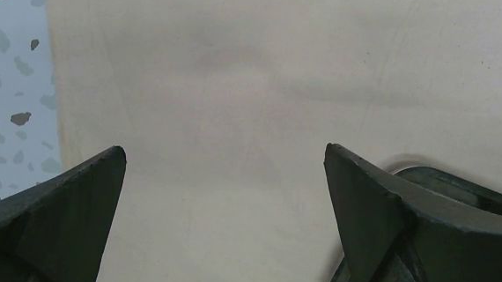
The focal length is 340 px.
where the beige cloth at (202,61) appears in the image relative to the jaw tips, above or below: above
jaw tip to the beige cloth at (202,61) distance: 14.3 cm
